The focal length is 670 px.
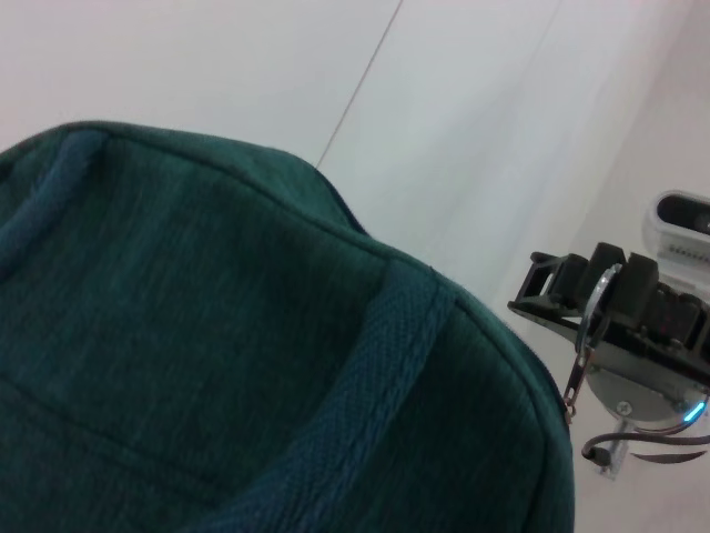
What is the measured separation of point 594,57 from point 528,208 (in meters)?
0.293

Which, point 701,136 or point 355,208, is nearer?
point 355,208

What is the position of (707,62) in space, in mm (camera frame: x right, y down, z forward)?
(863, -498, 1640)

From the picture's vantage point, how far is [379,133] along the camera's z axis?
782 mm

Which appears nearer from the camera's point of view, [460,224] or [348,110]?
[348,110]

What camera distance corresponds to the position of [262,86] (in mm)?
603

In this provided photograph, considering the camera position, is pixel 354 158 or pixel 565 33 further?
pixel 565 33

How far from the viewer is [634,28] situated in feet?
4.459

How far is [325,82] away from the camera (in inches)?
26.40

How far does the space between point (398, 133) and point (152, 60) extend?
373 mm

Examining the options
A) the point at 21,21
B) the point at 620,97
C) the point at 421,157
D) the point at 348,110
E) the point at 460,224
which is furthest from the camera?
the point at 620,97

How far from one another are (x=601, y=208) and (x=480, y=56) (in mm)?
898

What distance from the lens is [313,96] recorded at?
66.3cm

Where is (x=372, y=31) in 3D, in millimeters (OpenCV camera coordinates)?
(25, -244, 698)

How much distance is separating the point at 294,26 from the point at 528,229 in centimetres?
85.1

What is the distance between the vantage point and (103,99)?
484mm

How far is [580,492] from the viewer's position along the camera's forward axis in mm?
1552

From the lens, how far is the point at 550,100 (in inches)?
45.58

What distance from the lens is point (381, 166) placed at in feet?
2.661

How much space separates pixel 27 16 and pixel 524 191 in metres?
0.970

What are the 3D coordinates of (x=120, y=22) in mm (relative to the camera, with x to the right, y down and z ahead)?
(-157, -170, 471)

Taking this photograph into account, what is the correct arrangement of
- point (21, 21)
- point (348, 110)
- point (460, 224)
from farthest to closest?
point (460, 224) > point (348, 110) > point (21, 21)
